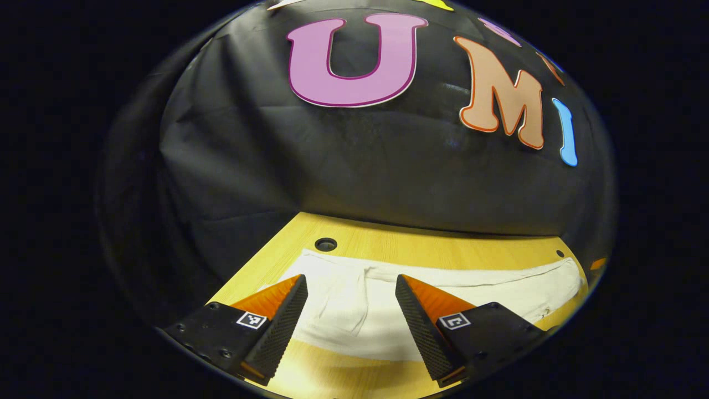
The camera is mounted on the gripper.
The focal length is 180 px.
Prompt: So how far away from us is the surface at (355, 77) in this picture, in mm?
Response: Approximately 270 millimeters.

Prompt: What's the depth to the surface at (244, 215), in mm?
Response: Approximately 467 millimeters.

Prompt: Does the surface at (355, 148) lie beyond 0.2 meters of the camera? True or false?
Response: True.

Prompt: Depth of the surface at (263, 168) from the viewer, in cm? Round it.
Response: Approximately 44 centimeters.

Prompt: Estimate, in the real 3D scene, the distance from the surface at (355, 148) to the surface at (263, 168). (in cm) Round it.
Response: Approximately 26 centimeters.

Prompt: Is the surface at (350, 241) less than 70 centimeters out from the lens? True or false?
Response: True.

